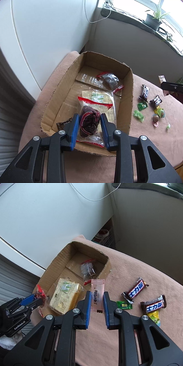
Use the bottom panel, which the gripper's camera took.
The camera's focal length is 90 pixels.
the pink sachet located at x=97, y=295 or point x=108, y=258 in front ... The pink sachet located at x=97, y=295
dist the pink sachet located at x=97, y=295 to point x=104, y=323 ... 15.1 centimetres
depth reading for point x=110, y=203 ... 45.9 centimetres
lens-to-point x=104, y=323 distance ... 21.7 centimetres
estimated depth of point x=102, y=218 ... 49.3 centimetres
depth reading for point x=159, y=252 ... 58.6 centimetres
